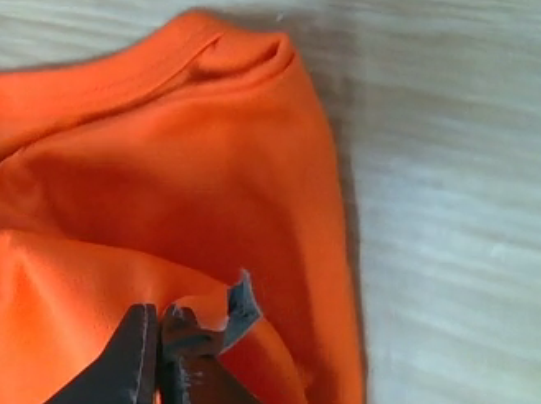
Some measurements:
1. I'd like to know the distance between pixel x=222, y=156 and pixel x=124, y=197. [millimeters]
approx 37 mm
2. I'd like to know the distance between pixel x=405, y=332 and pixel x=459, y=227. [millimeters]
approx 40 mm
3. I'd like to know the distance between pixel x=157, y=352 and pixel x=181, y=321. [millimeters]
approx 20 mm
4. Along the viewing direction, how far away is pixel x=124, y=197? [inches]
7.7 in, roughly.
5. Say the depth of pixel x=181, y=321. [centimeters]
Somewhere near 13.0 cm.
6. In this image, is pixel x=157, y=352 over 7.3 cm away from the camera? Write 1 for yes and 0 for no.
1
